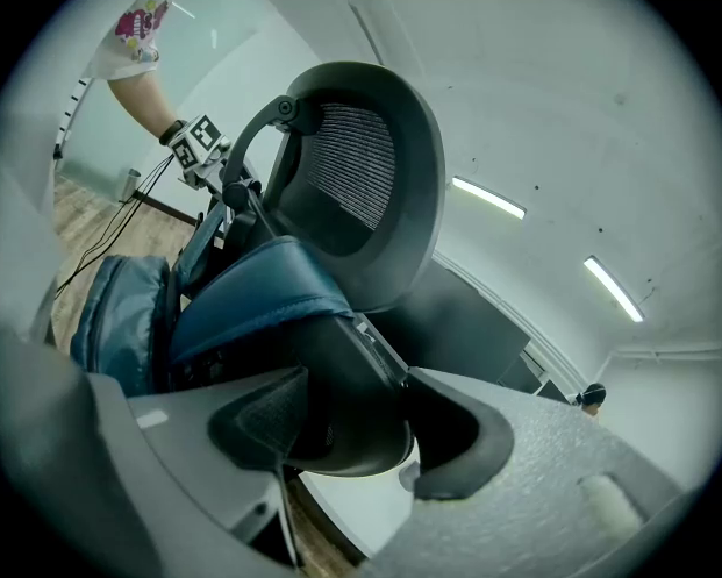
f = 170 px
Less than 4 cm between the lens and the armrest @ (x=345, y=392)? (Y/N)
N
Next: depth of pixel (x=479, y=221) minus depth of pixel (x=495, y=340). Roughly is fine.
200 cm
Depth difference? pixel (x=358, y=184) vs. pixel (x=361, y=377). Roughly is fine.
4 cm
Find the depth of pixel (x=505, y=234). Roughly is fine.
218 cm
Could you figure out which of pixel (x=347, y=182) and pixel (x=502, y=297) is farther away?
Pixel (x=502, y=297)
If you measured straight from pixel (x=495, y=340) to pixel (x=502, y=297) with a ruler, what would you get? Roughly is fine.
252 cm
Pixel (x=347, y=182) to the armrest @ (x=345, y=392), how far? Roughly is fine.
16 cm
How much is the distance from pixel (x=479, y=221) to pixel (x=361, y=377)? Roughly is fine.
323 cm
